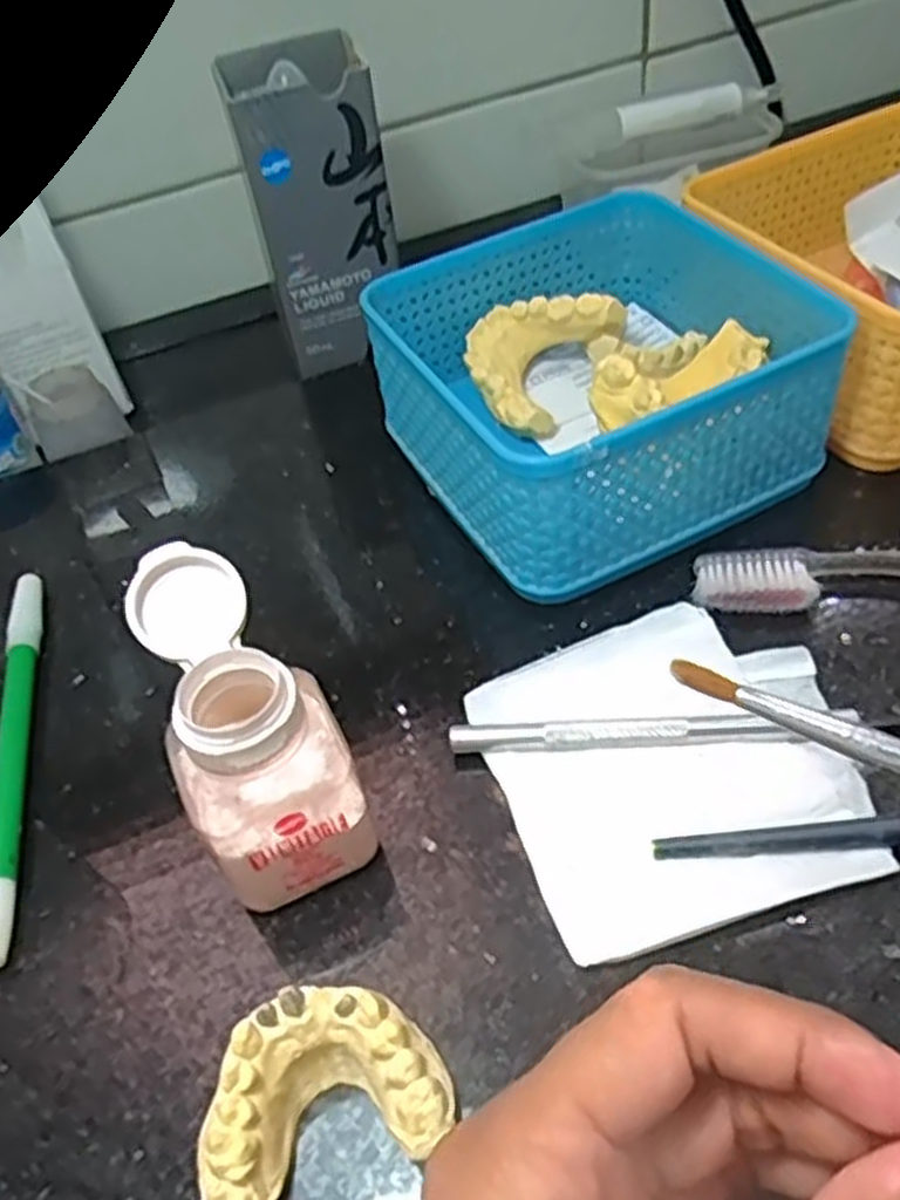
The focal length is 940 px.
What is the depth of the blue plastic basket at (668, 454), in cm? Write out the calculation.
Opposite edges: (424, 484), (847, 305)
Real size ≈ 16.8 cm
Apparent size = √((847 − 424)² + (484 − 305)²) = 459 px
Distance = focal length × real size ÷ apparent size = 940 × 16.8 ÷ 459 = 34.4 cm
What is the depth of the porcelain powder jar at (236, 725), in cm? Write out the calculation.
Opposite edges: (157, 548), (318, 889)
Real size ≈ 9.9 cm
Apparent size = √((318 − 157)² + (889 − 548)²) = 377 px
Distance = focal length × real size ÷ apparent size = 940 × 9.9 ÷ 377 = 24.7 cm
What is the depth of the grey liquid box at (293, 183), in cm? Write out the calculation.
Opposite edges: (272, 42), (362, 360)
Real size ≈ 14.2 cm
Apparent size = √((362 − 272)² + (360 − 42)²) = 330 px
Distance = focal length × real size ÷ apparent size = 940 × 14.2 ÷ 330 = 40.4 cm
